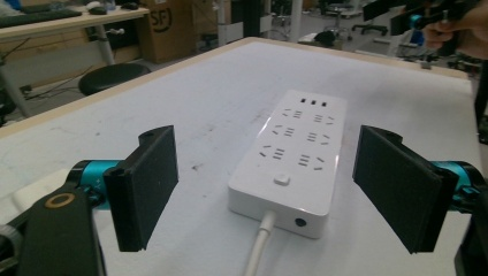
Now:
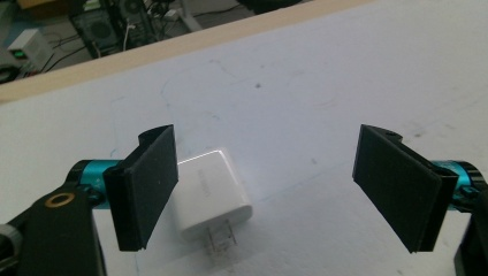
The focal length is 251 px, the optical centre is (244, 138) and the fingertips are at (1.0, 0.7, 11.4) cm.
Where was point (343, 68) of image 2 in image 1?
[162, 109]
